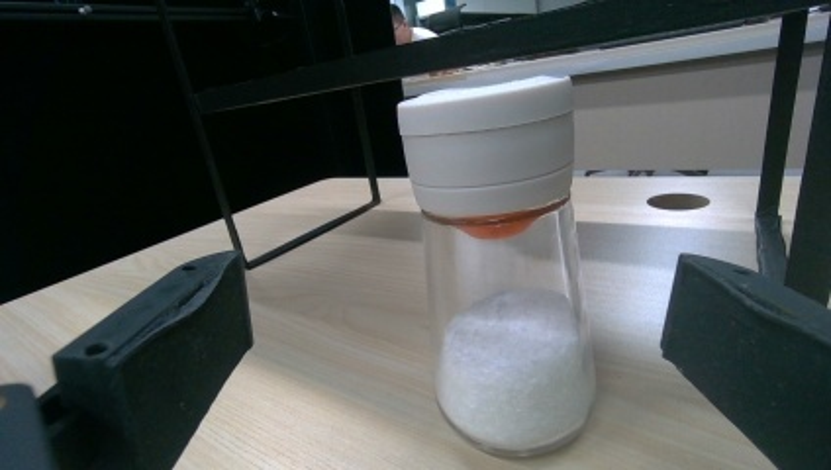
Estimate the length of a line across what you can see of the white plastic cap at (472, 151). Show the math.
Physical span ≈ 5.2 cm
Edge pixels: (406, 161), (573, 137)
Span in the image = √((573 - 406)² + (161 - 137)²) = 169 px
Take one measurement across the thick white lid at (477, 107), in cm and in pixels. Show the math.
Physical span ≈ 5.2 cm
Edge pixels: (398, 119), (570, 95)
Span in the image = √((570 - 398)² + (119 - 95)²) = 174 px
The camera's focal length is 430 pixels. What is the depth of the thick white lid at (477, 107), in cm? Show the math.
Depth = focal length × physical span / span in the image = 430 × 5.2 / 174 = 12.9 cm
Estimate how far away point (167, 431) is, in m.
0.068
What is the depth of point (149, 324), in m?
0.065
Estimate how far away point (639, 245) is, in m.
0.321
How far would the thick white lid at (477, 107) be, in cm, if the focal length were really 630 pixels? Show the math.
Depth = focal length × physical span / span in the image = 630 × 5.2 / 174 = 18.8 cm
